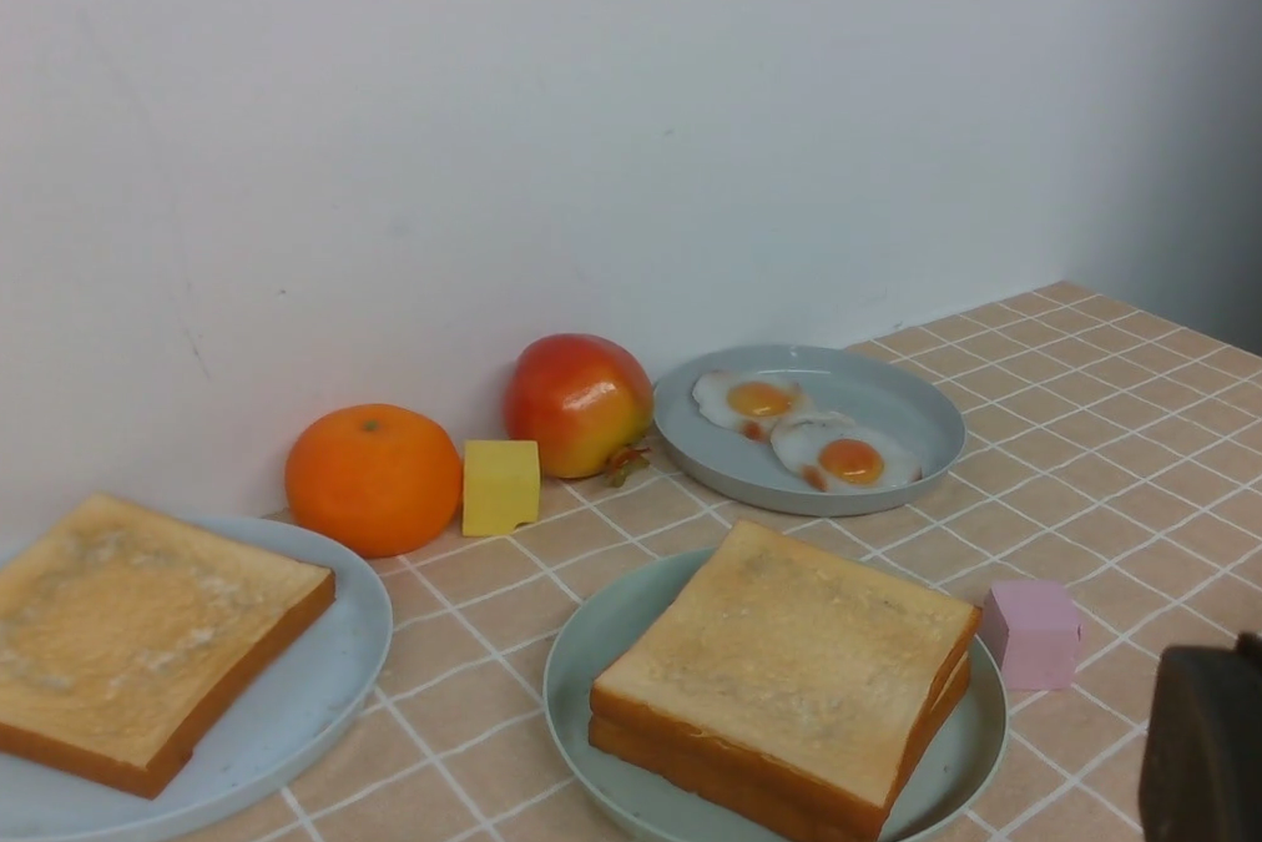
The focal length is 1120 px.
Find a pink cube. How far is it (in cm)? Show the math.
Location: (1031, 630)
Edges: (1030, 580), (1030, 689)
Span in pixels = 689 − 580 = 109 px
True span ≈ 4.7 cm
Distance from the camera = focal length × true span / span in pixels = 1120 × 4.7 / 109 = 48.3 cm
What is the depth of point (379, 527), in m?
0.513
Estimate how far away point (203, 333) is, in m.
0.500
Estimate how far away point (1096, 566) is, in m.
0.584
